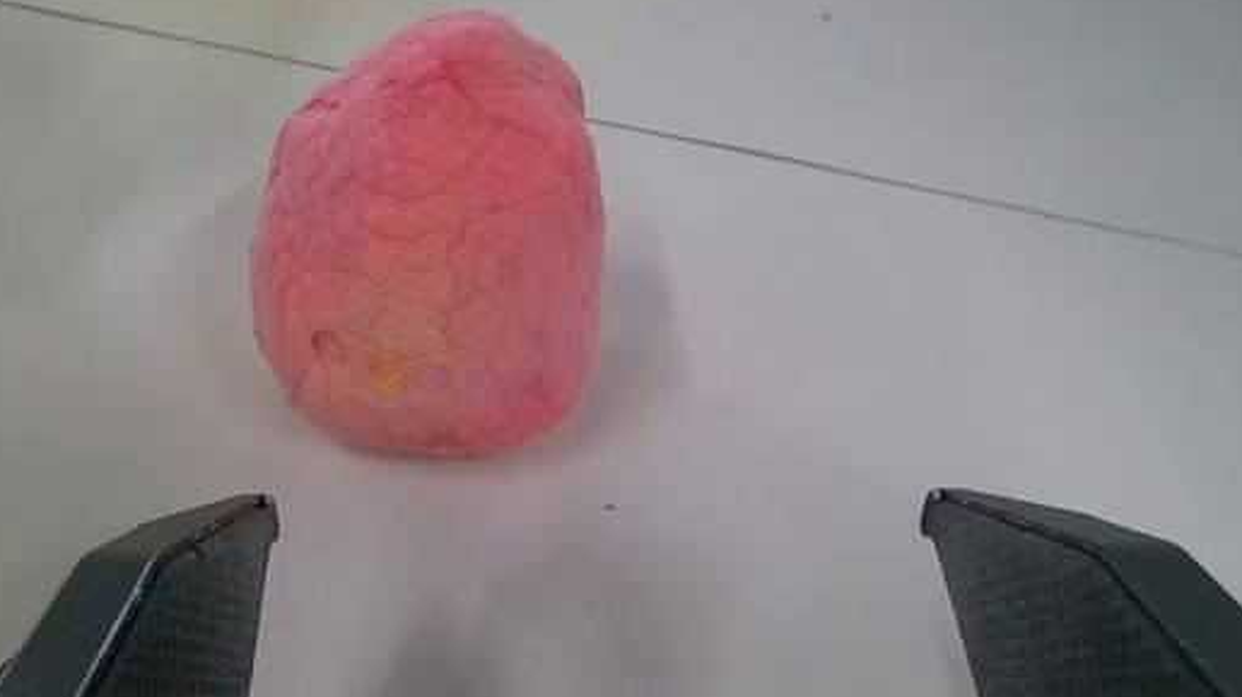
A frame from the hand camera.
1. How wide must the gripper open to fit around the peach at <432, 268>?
5.4 centimetres
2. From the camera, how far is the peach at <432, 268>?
13.8 centimetres
